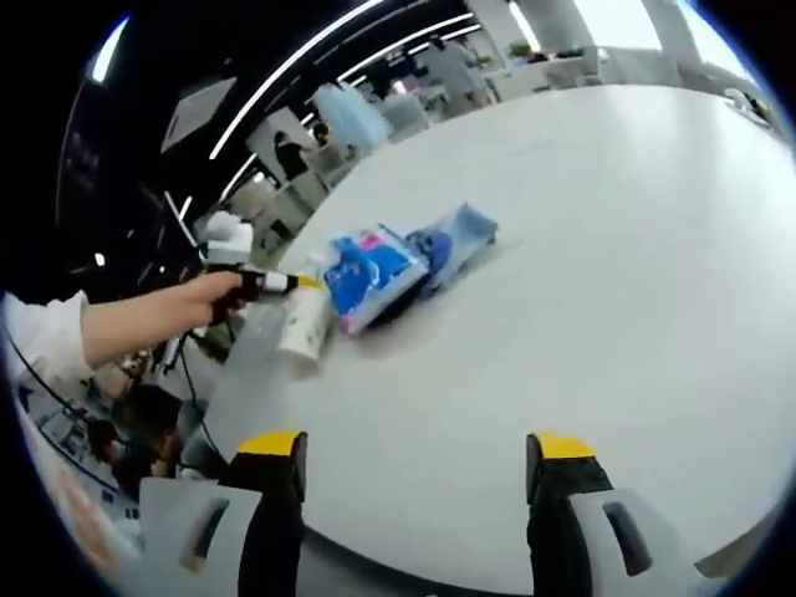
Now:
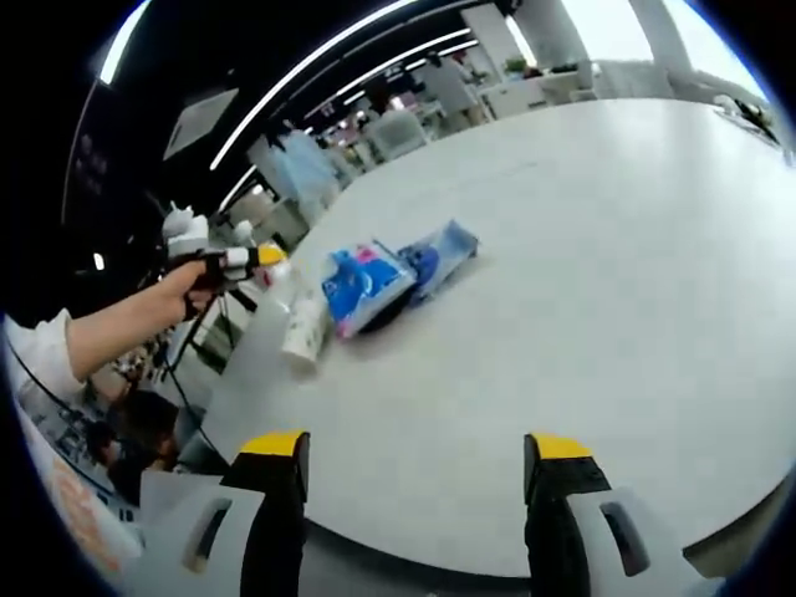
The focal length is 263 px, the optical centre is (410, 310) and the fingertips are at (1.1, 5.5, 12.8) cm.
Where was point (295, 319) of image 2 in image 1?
[295, 313]
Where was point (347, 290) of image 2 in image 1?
[352, 280]
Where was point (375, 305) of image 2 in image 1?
[384, 298]
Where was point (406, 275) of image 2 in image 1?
[417, 264]
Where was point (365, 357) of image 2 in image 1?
[370, 352]
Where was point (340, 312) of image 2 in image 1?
[344, 305]
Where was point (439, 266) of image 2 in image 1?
[453, 254]
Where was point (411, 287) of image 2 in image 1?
[422, 278]
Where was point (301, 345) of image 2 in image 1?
[301, 341]
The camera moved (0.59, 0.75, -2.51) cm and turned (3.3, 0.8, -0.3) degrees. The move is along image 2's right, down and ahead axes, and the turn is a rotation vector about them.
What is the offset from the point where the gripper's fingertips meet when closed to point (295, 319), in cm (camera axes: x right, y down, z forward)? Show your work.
Match in image 1: (295, 313)
Lens distortion: small
With the camera's turn undone = (295, 313) rotated by (-3.3, -0.8, 0.3) degrees = (290, 328)
Shift in y = 328 - 319 = 9 px, too small to triangulate
Depth by eye ~ 32.1 cm
Right of the camera ~ -15.0 cm
Down from the camera ~ 1.2 cm
Offset = (right, down, depth) - fingertips = (-15.0, 1.2, 32.1) - (1.1, 5.5, 12.8) = (-16.1, -4.3, 19.3) cm
Would the fingertips close on that exact spot? no
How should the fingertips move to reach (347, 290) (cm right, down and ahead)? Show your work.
Match in image 1: (352, 280)
Lens distortion: small
With the camera's turn undone = (352, 280) rotated by (-3.3, -0.8, 0.3) degrees = (349, 295)
Shift in y = 295 - 290 = 5 px, too small to triangulate
Depth by eye ~ 33.2 cm
Right of the camera = (x - centre x) * depth / focal length = (347 - 410) * 33.2 / 263 = -8.0 cm
Down from the camera = (y - centre y) * depth / focal length = (290 - 310) * 33.2 / 263 = -2.5 cm
Offset = (right, down, depth) - fingertips = (-8.0, -2.5, 33.2) - (1.1, 5.5, 12.8) = (-9.1, -8.0, 20.4) cm
Would the fingertips close on that exact spot? no
